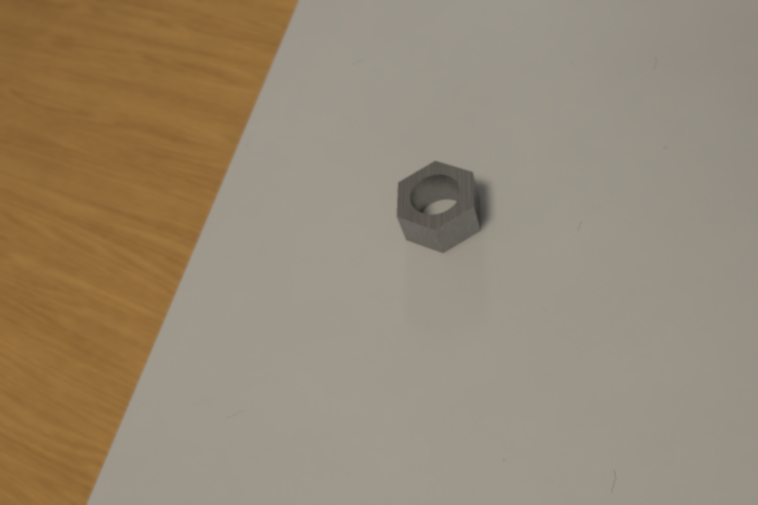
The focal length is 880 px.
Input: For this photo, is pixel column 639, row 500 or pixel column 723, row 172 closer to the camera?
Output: Pixel column 639, row 500
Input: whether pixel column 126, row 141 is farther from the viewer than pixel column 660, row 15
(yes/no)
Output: Yes
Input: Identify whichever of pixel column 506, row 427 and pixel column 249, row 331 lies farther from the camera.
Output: Pixel column 249, row 331
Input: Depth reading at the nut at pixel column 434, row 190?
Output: 8.9in
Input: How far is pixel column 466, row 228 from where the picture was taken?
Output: 8.6in
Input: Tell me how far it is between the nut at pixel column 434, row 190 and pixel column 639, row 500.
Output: 3.6in
